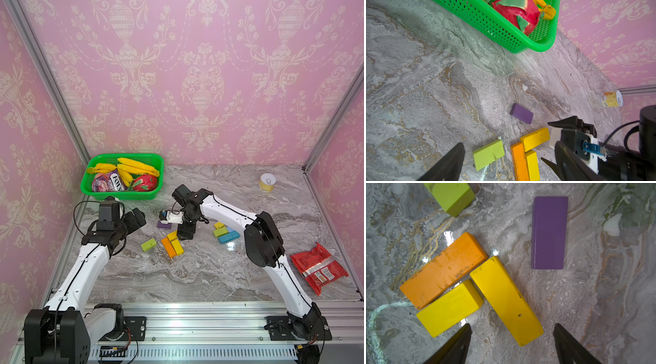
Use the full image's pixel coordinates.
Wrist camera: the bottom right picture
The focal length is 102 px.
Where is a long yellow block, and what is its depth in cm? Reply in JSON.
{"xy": [505, 300], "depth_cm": 10.2}
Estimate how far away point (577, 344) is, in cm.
6.9
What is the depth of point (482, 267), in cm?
9.7
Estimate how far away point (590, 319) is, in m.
0.12
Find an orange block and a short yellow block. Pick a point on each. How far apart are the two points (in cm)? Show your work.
Orange block: at (443, 270), depth ≈ 9.8 cm
Short yellow block: at (449, 308), depth ≈ 10.3 cm
Difference in the image plane ≈ 3.5 cm
Depth difference = 10.3 - 9.8 = 0.5 cm
Straight-line distance = √(difference in the image plane² + depth difference²) = √(3.5² + 0.5²) = 3.5 cm
